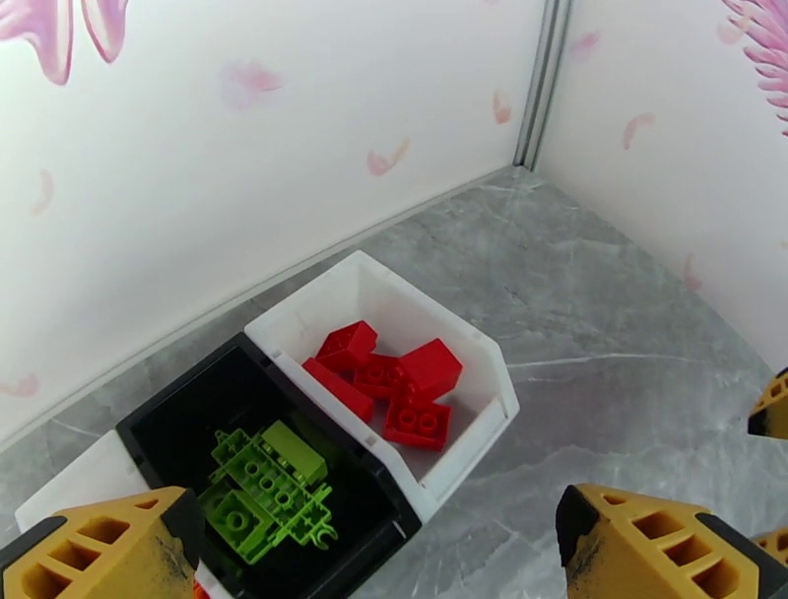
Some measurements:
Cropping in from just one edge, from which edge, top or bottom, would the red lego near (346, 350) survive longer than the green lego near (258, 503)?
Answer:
bottom
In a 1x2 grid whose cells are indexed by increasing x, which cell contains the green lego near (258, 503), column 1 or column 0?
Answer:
column 0
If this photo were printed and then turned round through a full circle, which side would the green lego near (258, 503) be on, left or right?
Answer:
left
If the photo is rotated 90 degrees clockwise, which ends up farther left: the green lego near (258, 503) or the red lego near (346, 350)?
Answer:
the green lego
